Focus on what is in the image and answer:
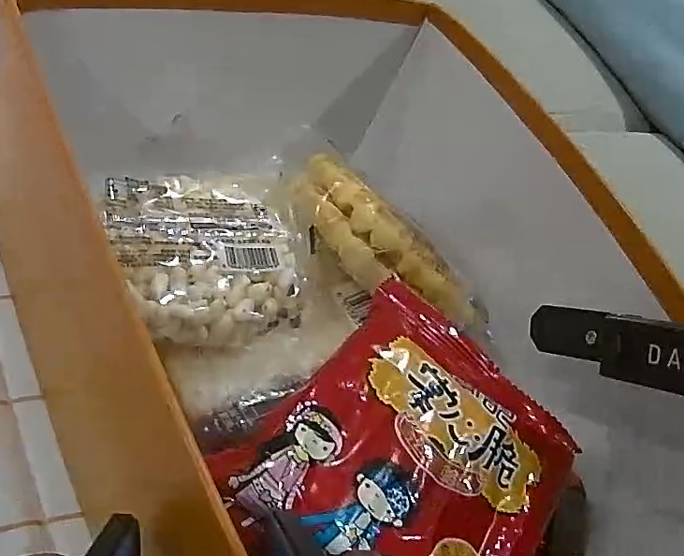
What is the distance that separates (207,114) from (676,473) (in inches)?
9.64

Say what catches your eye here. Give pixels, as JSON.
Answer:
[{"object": "red packet", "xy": [396, 460]}, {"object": "orange box", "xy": [50, 263]}]

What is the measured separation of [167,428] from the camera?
0.135 meters

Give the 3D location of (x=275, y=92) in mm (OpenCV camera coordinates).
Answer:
(-28, -87, 318)

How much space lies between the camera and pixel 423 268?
0.291 m

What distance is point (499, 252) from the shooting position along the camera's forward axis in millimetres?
309

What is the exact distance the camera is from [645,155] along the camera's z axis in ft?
1.959

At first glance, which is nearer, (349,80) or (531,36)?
(349,80)

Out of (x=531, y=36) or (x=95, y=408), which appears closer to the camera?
(x=95, y=408)

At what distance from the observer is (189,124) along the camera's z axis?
11.91 inches

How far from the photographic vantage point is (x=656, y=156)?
60.5 cm

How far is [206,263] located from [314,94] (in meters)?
0.128

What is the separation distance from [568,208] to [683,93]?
458 millimetres

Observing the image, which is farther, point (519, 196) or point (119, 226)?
point (519, 196)

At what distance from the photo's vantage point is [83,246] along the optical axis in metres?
0.162

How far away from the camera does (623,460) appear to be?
256 millimetres

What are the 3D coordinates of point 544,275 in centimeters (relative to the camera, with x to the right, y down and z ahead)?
(8.7, -0.3, 29.2)

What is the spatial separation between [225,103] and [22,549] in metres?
0.205
